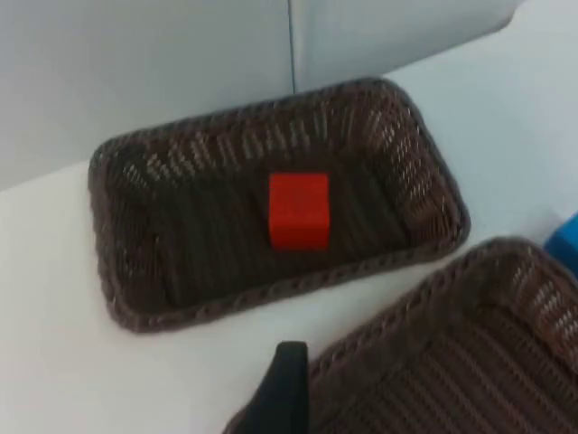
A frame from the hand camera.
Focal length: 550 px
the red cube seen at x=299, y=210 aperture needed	2 in
